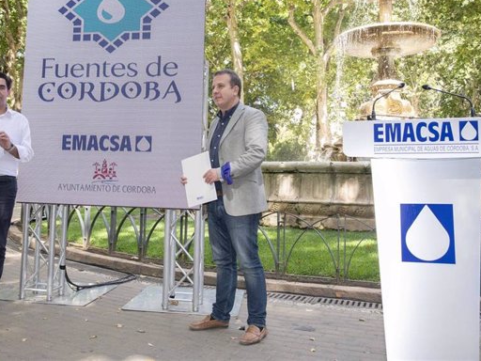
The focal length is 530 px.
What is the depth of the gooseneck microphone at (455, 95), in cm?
352.9
